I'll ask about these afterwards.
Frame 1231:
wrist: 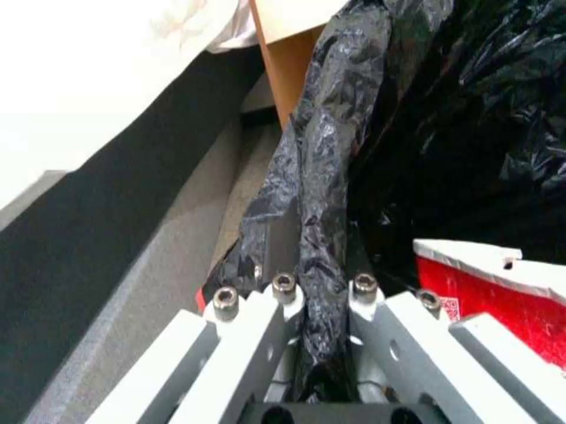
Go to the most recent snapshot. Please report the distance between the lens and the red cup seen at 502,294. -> Close to 15.8 cm.
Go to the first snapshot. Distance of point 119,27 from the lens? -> It's roughly 30.6 cm from the lens.
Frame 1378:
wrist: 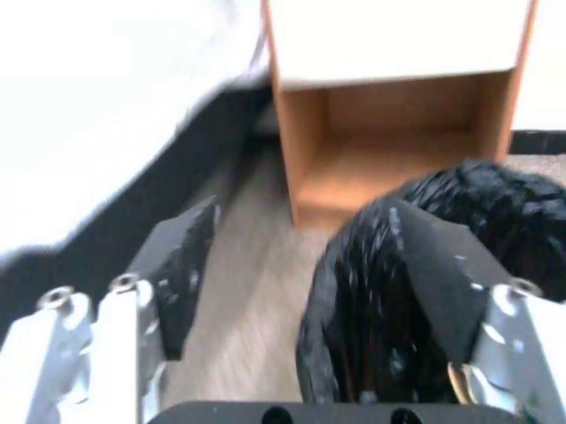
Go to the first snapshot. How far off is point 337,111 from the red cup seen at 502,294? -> Estimated: 12.7 cm.
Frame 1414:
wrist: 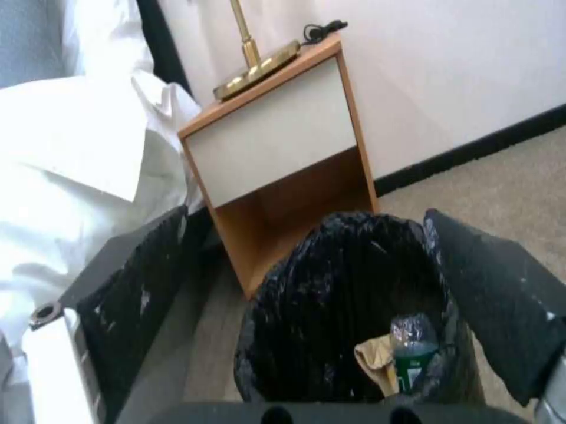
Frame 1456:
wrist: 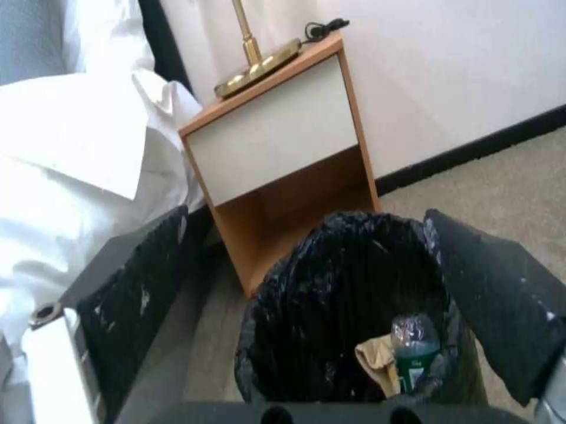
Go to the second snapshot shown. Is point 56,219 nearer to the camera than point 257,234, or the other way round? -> I'd say point 56,219.
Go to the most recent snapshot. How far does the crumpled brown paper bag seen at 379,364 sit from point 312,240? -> Best guess: 17.5 cm.
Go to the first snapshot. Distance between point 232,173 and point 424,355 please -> I'd say 77.2 cm.
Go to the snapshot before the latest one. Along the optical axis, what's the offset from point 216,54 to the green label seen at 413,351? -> Something like -52.0 cm.
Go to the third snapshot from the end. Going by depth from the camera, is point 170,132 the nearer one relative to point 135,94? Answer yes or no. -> no
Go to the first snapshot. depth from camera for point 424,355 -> 6.7 cm, roughly.
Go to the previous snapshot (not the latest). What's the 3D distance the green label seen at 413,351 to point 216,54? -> Straight line: 81.0 cm.
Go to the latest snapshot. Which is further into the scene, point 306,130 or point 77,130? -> point 306,130
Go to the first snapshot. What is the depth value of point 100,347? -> I'd say 32.2 cm.
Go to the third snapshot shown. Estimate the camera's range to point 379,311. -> Around 43.8 cm.
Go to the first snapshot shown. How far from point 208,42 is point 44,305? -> They're about 32.4 cm apart.
